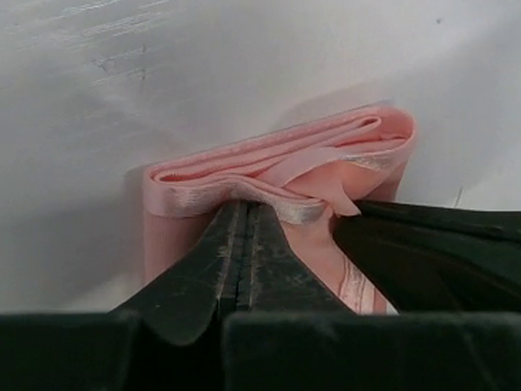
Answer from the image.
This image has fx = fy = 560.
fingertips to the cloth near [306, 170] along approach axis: 1.2 cm
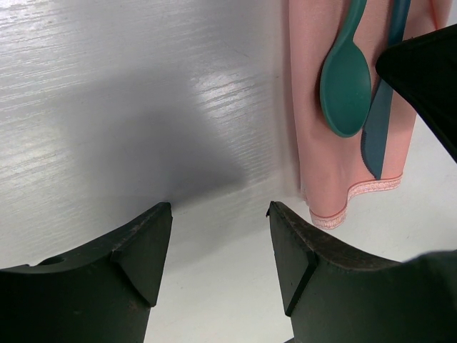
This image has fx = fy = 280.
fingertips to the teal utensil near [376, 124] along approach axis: 4.3 cm
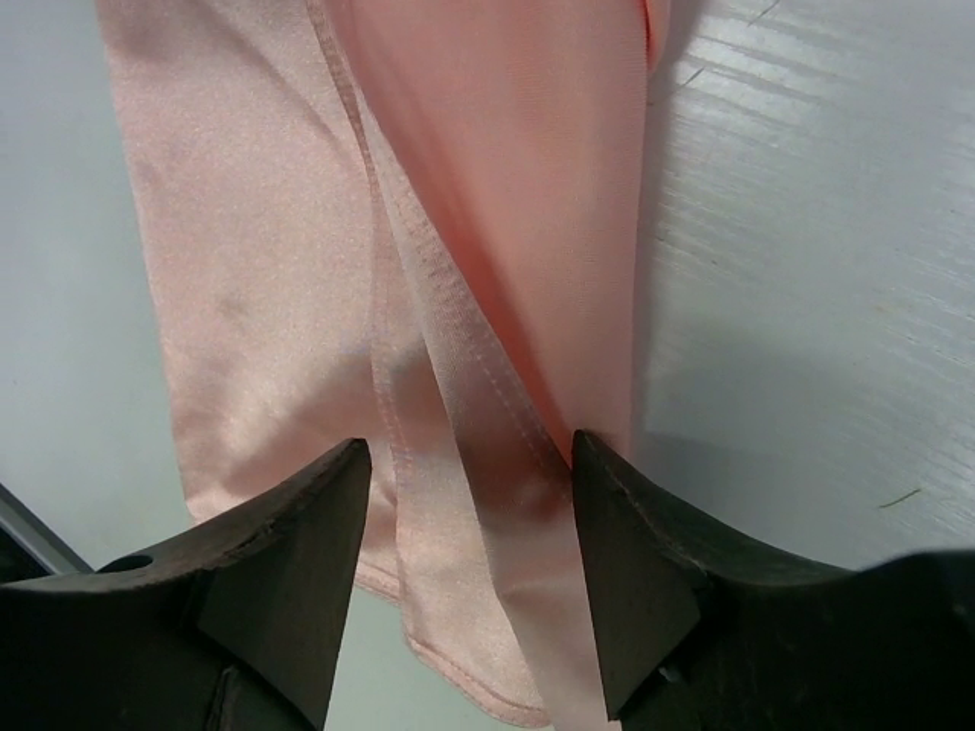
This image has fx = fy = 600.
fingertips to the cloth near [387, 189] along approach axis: 4.5 cm
